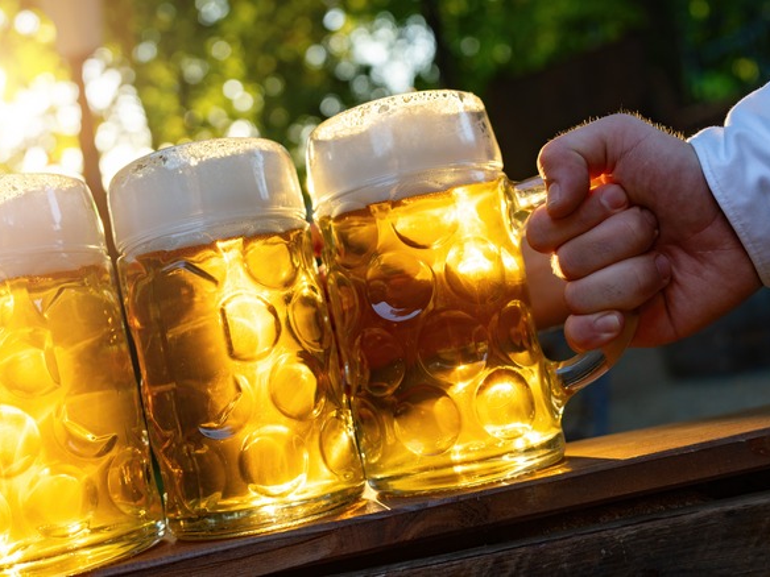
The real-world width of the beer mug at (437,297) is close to 147 millimetres.
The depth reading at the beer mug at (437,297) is 726 millimetres.
